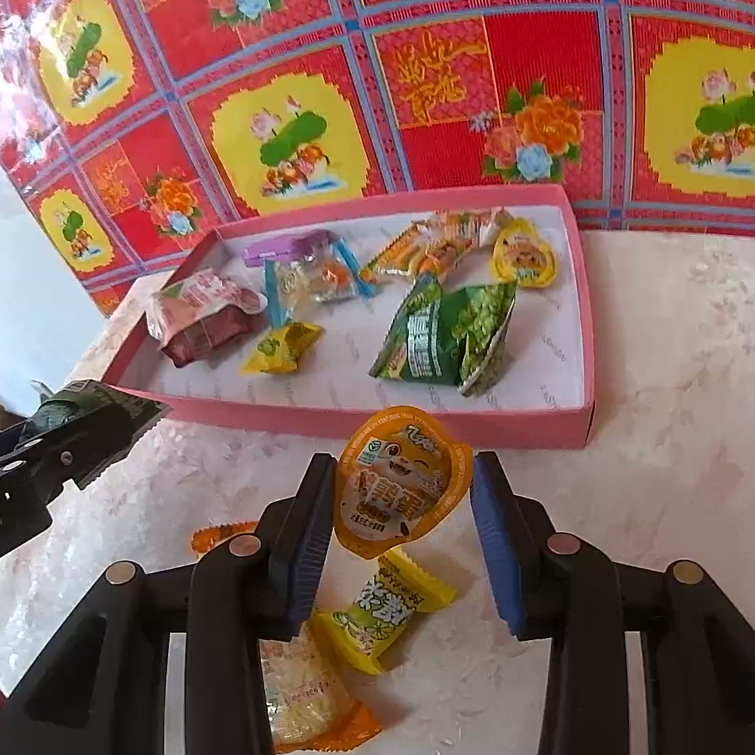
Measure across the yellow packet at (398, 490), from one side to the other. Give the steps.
Real size ≈ 3.3 cm
Edges: (345, 447), (438, 522)
Size in the image = √((438 − 345)² + (522 − 447)²) = 119 px
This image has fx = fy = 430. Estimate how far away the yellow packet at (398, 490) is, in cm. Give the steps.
Depth = focal length × real size / size in the image = 430 × 3.3 / 119 = 11.9 cm
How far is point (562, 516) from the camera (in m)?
0.149
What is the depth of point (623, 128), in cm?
20.9
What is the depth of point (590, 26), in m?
0.166
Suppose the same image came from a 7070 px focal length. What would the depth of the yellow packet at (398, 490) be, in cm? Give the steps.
Depth = focal length × real size / size in the image = 7070 × 3.3 / 119 = 196.1 cm
